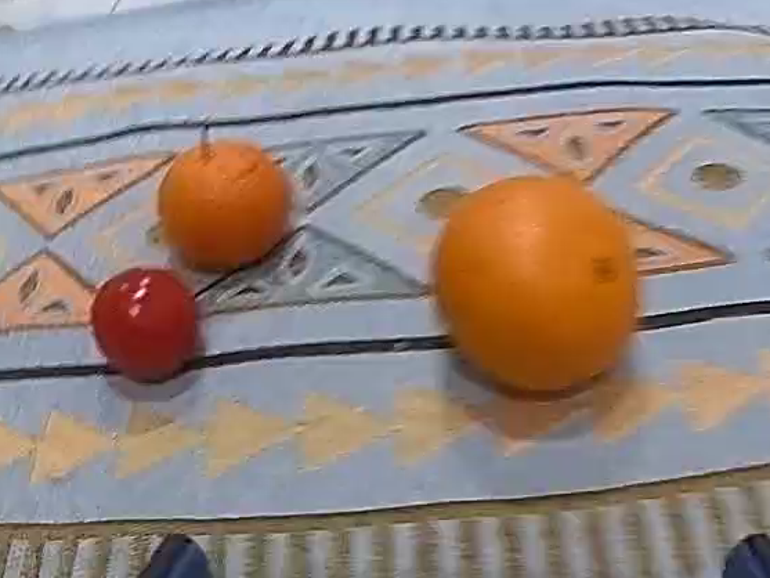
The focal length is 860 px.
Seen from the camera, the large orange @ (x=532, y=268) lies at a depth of 21.1 cm.
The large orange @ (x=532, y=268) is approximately 5.1 cm in width.
